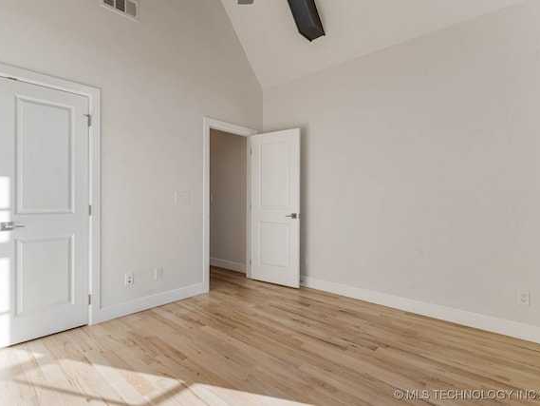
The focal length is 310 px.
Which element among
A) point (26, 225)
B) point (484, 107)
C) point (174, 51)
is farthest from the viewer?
point (174, 51)

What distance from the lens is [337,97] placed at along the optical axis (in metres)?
4.09

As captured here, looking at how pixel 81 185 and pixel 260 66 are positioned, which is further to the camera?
pixel 260 66

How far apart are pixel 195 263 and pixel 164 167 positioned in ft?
4.17

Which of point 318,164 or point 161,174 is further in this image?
point 318,164

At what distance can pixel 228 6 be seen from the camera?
419cm

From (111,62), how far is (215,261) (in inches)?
144

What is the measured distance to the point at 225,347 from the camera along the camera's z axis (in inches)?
100

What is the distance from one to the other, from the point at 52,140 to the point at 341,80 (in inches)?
132

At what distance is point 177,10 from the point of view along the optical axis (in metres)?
3.64

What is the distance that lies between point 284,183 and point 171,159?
160 cm

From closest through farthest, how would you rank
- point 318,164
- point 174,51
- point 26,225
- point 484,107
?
1. point 26,225
2. point 484,107
3. point 174,51
4. point 318,164

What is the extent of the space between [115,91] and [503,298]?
4.30 m

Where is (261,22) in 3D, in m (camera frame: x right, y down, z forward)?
(-0.12, -2.41, 4.10)

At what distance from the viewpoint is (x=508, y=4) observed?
2.87 m

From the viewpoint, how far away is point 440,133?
3.29m

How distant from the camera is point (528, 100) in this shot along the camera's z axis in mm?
2837

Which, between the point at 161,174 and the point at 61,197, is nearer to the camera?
the point at 61,197

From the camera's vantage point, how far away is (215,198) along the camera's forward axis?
5688mm

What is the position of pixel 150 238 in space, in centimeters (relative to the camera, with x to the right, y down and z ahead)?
(-135, 39, 343)

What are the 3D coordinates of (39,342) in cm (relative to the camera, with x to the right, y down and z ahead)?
(-196, 118, 256)

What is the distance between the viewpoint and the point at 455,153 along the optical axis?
3.21m

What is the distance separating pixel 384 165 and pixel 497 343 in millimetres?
2024
